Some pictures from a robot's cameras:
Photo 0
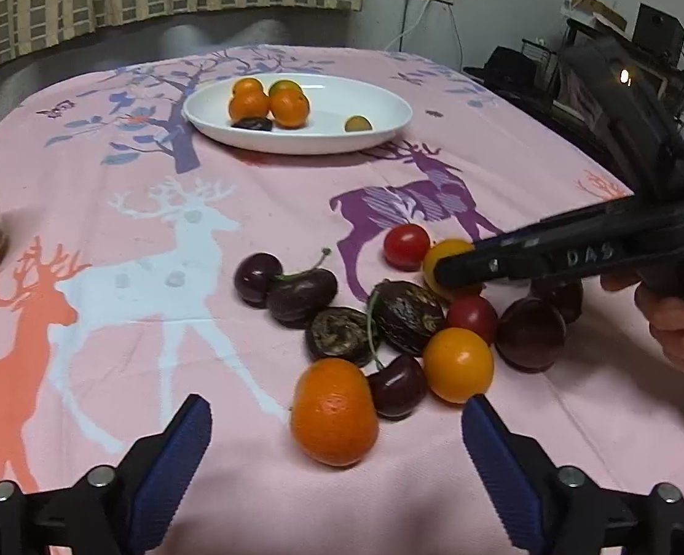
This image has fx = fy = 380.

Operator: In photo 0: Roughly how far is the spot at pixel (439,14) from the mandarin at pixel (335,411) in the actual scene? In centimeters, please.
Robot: 150
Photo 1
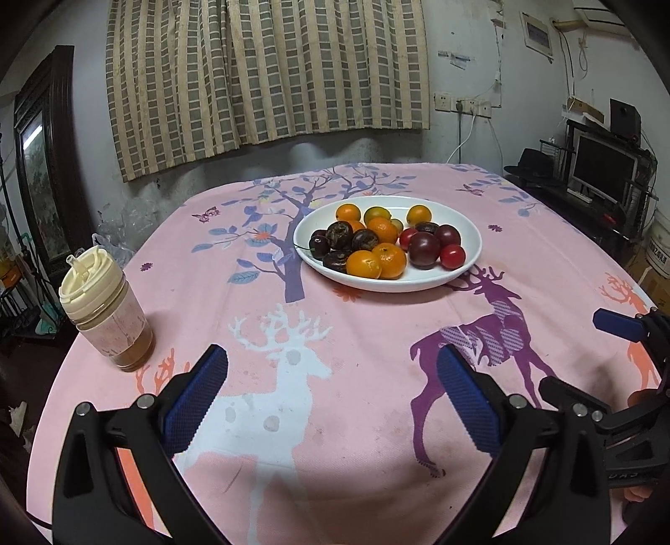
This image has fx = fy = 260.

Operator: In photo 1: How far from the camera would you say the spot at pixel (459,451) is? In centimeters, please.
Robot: 14
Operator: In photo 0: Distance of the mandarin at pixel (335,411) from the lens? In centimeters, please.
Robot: 13
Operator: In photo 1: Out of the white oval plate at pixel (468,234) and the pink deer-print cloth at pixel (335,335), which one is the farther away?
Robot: white oval plate
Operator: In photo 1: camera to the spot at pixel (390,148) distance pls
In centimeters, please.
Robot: 105
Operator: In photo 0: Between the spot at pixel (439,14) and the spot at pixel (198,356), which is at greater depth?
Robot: spot at pixel (439,14)
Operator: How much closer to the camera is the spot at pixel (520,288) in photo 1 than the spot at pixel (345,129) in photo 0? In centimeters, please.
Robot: 11
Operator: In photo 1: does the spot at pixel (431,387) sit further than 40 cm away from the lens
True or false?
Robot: false
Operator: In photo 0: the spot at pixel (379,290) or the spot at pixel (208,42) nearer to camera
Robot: spot at pixel (379,290)
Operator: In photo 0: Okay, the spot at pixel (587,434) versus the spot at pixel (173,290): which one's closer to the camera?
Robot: spot at pixel (587,434)
